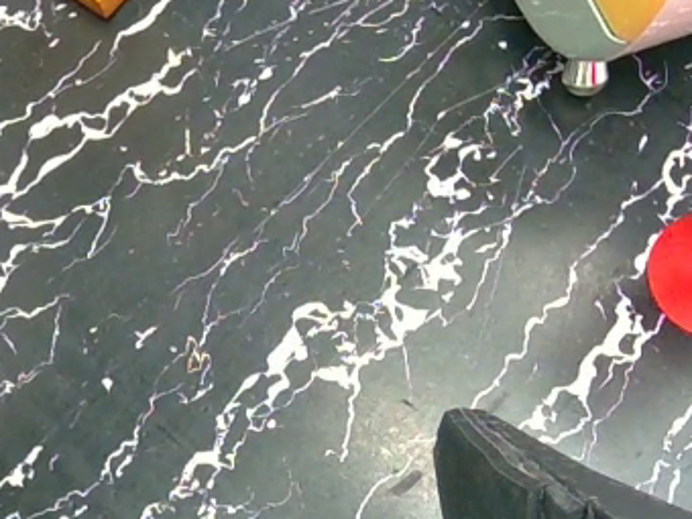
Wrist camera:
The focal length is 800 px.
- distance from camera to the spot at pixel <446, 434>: 145 millimeters
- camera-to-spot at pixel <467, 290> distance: 461 millimeters
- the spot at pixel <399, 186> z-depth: 485 millimeters
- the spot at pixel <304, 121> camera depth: 502 millimeters
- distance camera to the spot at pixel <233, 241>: 474 millimeters
